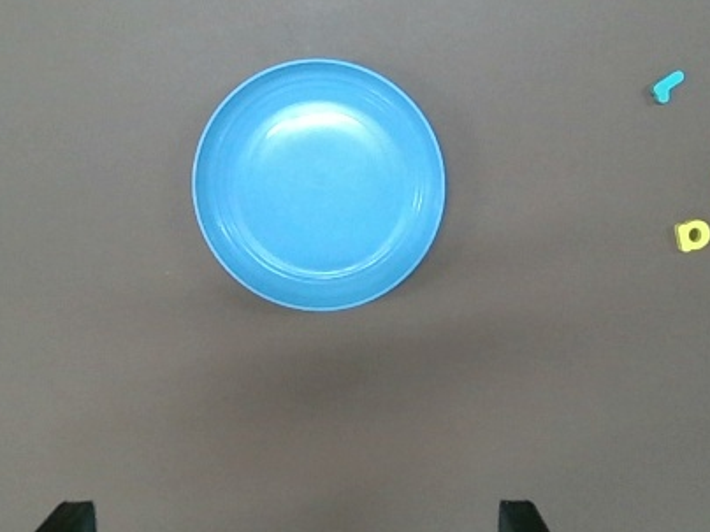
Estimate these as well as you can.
The blue plate located at (320, 179) is approximately 19 centimetres in width.
The blue plate located at (320, 179) has a depth from the camera of 55 centimetres.
